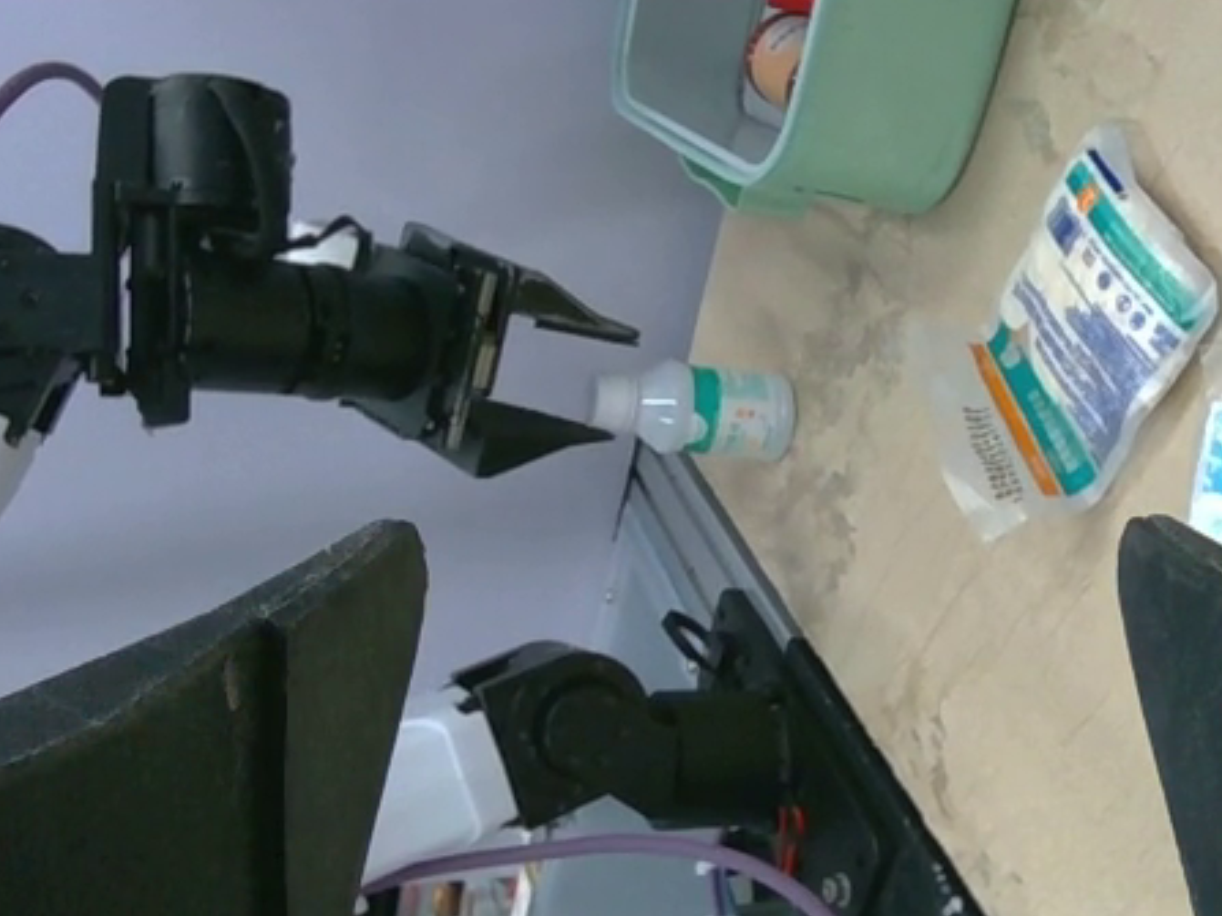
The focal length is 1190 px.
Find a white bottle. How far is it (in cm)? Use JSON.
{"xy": [690, 408], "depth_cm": 58.2}
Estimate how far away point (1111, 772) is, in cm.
37.4
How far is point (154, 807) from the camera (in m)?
0.085
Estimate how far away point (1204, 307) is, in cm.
34.2
